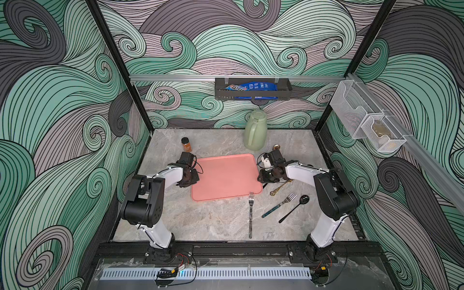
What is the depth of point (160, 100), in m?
1.110
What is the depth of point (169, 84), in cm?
102.2
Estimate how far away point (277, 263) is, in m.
0.727
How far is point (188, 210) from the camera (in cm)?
87.5
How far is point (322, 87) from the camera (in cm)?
103.9
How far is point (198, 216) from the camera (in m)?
0.855
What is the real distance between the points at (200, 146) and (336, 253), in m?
0.872
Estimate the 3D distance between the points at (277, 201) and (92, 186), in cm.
84.5
